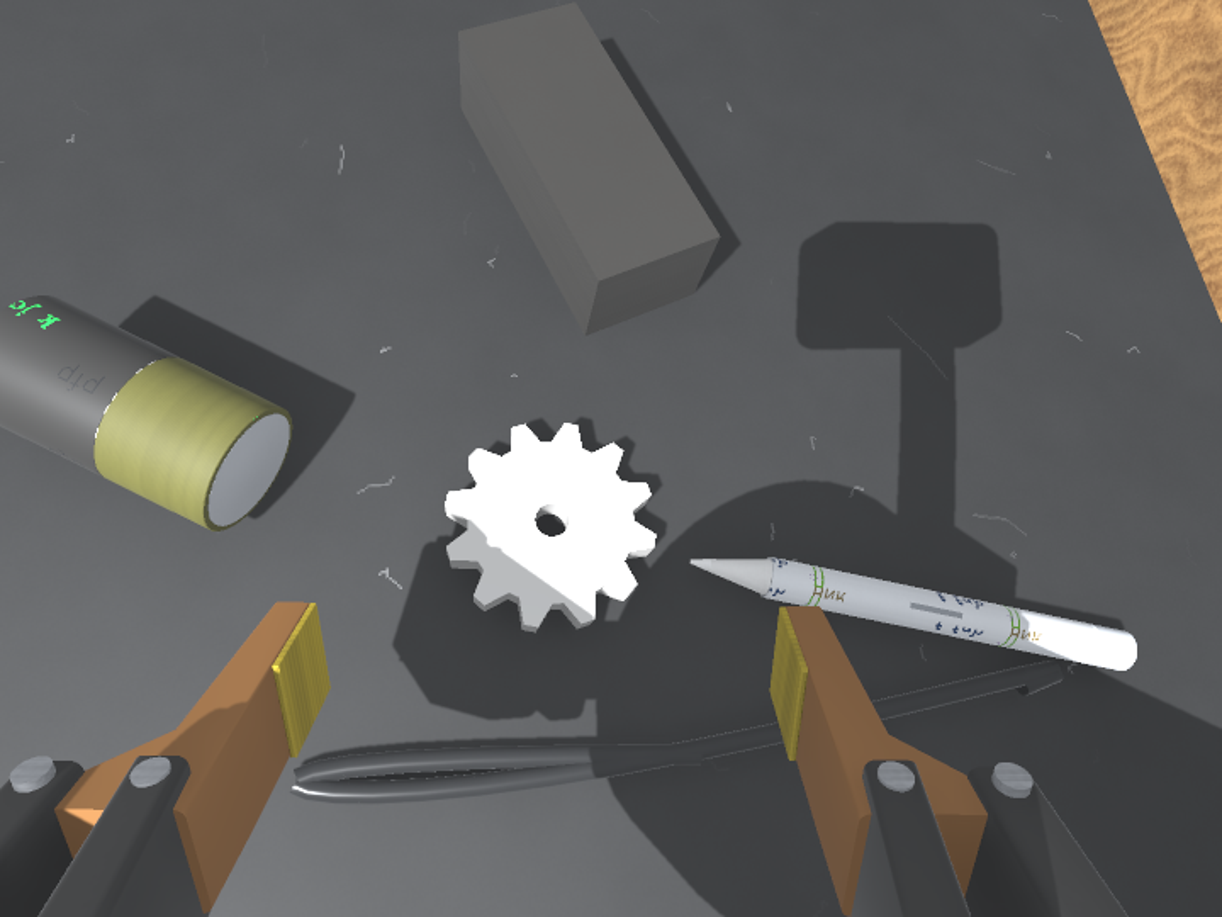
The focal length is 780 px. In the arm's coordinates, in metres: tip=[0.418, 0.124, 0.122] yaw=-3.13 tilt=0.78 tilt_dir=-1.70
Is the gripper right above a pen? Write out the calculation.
Pen: pixel (929, 610)
Spot straight below the gripper: (532, 672)
Error right in the image ≈ 0.103 m
Error up in the image ≈ 0.017 m
Image right, in the arm's axes = (cos(yaw), sin(yaw)) = (cos(-3.13), sin(-3.13)) = (-1.000, -0.012)
Image up, in the arm's axes = (-sin(yaw), cos(yaw)) = (0.012, -1.000)
Move = error right × image right + error up × image up = 0.103 × (-1.000, -0.012) + 0.017 × (0.012, -1.000) = (-0.103, -0.018) m
Goal = tip + move = (0.418, 0.124) + (-0.103, -0.018) = (0.315, 0.106) m
Distance to move = √((-0.103)² + (-0.018)²) = 0.105 m
Lined up (within 0.02 m)? 0.105 ≥ 0.02, so no
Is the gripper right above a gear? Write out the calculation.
Gear: pixel (533, 556)
Spot straight below the gripper: (532, 672)
Error right in the image ≈ -0.002 m
Error up in the image ≈ 0.027 m
Image right, in the arm's axes = (cos(yaw), sin(yaw)) = (cos(-3.13), sin(-3.13)) = (-1.000, -0.012)
Image up, in the arm's axes = (-sin(yaw), cos(yaw)) = (0.012, -1.000)
Move = error right × image right + error up × image up = -0.002 × (-1.000, -0.012) + 0.027 × (0.012, -1.000) = (0.002, -0.027) m
Goal = tip + move = (0.418, 0.124) + (0.002, -0.027) = (0.420, 0.097) m
Distance to move = √(0.002² + (-0.027)²) = 0.027 m
Lined up (within 0.02 m)? 0.027 ≥ 0.02, so no
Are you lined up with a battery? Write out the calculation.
Battery: pixel (138, 413)
Spot straight below the gripper: (532, 672)
Error right in the image ≈ -0.090 m
Error up in the image ≈ 0.050 m
Image right, in the arm's axes = (cos(yaw), sin(yaw)) = (cos(-3.13), sin(-3.13)) = (-1.000, -0.012)
Image up, in the arm's axes = (-sin(yaw), cos(yaw)) = (0.012, -1.000)
Move = error right × image right + error up × image up = -0.090 × (-1.000, -0.012) + 0.050 × (0.012, -1.000) = (0.091, -0.049) m
Goal = tip + move = (0.418, 0.124) + (0.091, -0.049) = (0.509, 0.075) m
Distance to move = √(0.091² + (-0.049)²) = 0.103 m
Lined up (within 0.02 m)? 0.103 ≥ 0.02, so no
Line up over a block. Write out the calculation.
Block: pixel (582, 167)
Spot straight below the gripper: (532, 672)
Error right in the image ≈ 0.007 m
Error up in the image ≈ 0.132 m
Image right, in the arm's axes = (cos(yaw), sin(yaw)) = (cos(-3.13), sin(-3.13)) = (-1.000, -0.012)
Image up, in the arm's axes = (-sin(yaw), cos(yaw)) = (0.012, -1.000)
Move = error right × image right + error up × image up = 0.007 × (-1.000, -0.012) + 0.132 × (0.012, -1.000) = (-0.005, -0.132) m
Goal = tip + move = (0.418, 0.124) + (-0.005, -0.132) = (0.413, -0.008) m
Distance to move = √((-0.005)² + (-0.132)²) = 0.132 m
Lined up before moving (within 0.02 m)? 0.132 ≥ 0.02, so no
